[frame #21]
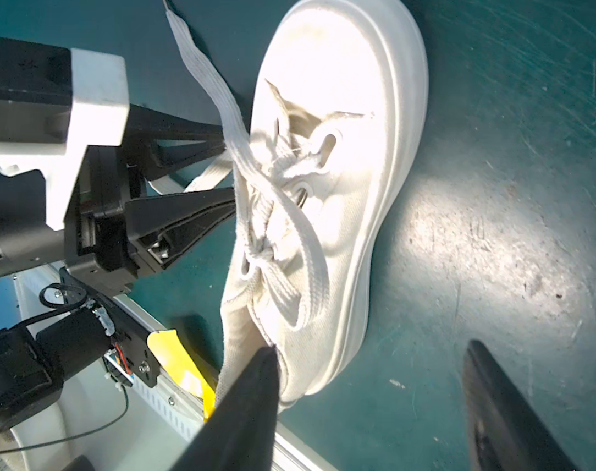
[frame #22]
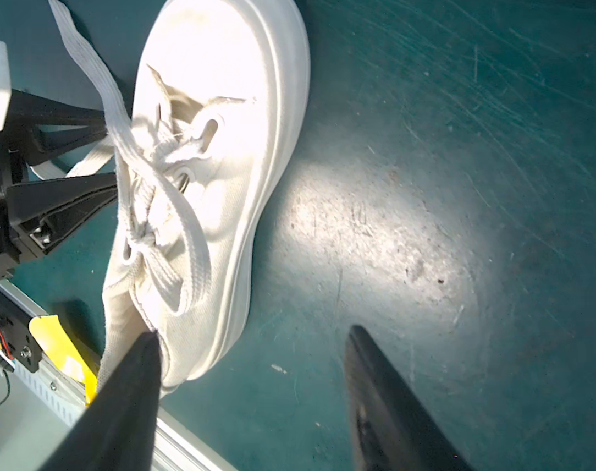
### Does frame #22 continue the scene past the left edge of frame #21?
no

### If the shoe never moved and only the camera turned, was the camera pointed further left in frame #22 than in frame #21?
no

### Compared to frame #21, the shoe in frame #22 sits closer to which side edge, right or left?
left

